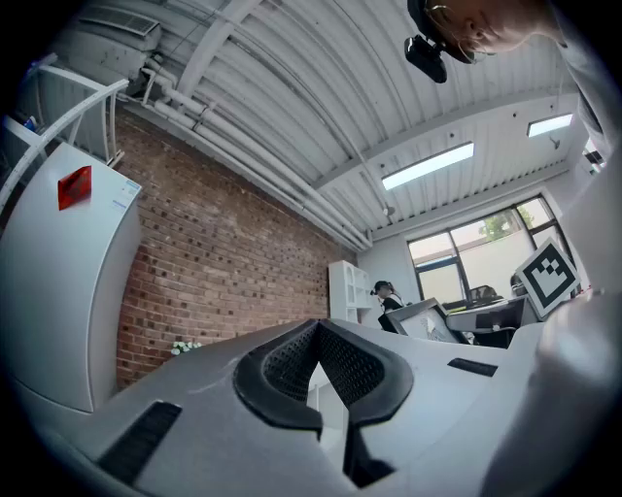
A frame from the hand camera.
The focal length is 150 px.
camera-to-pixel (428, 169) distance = 4.1 ft
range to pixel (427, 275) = 8.1 ft
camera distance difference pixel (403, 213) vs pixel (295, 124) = 4.1 ft
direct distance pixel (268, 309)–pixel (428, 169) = 7.2 ft
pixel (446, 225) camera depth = 7.7 ft
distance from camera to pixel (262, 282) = 4.3 ft
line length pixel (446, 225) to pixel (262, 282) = 11.1 ft
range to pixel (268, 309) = 4.2 ft
